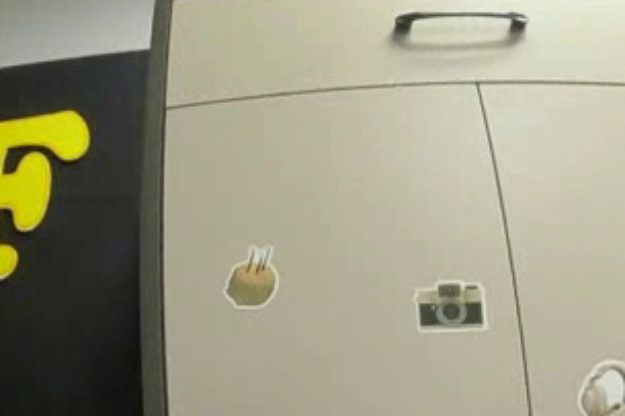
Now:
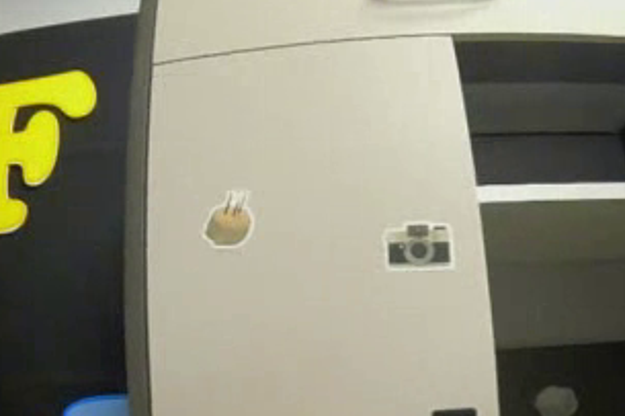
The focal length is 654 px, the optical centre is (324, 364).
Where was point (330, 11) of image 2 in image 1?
[351, 55]
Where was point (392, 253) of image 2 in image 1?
[424, 313]
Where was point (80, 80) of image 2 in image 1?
[73, 121]
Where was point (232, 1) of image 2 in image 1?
[248, 42]
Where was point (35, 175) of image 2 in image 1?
[26, 220]
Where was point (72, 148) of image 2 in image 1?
[65, 193]
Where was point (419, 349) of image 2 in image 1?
[452, 413]
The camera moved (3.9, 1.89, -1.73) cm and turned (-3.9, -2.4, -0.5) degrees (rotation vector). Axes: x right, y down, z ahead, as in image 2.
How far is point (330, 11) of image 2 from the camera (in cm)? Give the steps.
Match in image 1: (351, 55)
Lens distortion: too large to triangulate
Depth ≈ 48.8 cm
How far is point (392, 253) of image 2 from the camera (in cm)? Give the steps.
Match in image 1: (424, 313)
Lens distortion: too large to triangulate
Depth ≈ 46.0 cm
